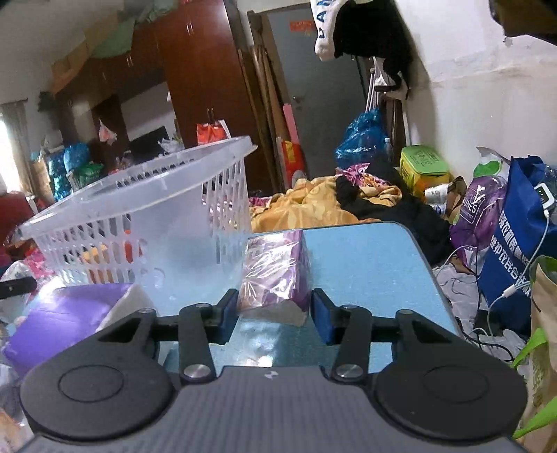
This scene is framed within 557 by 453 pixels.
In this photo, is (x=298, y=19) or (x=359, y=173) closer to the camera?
(x=359, y=173)

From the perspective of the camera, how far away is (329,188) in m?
1.113

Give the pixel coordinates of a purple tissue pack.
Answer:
[276,272]

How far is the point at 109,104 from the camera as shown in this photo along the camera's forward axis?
8.356 ft

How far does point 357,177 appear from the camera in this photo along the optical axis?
1189mm

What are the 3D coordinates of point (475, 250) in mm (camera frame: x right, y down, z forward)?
(555, 47, 561)

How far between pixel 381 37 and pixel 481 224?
0.926 m

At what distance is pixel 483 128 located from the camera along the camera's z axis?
561 mm

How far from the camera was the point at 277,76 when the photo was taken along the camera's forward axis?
2361 mm

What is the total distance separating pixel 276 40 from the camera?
6.842ft

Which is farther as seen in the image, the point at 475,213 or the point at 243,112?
the point at 243,112

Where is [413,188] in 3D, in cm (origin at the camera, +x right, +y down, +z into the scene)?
(56.8, -18.4, 95.1)

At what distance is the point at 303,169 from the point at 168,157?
2.352 m

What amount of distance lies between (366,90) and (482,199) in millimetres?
2196

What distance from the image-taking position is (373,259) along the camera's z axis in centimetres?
24.8

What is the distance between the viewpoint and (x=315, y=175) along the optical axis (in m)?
2.648

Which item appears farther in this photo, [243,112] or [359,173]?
[243,112]

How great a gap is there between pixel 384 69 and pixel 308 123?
1.506 metres

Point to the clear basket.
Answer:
(146, 216)
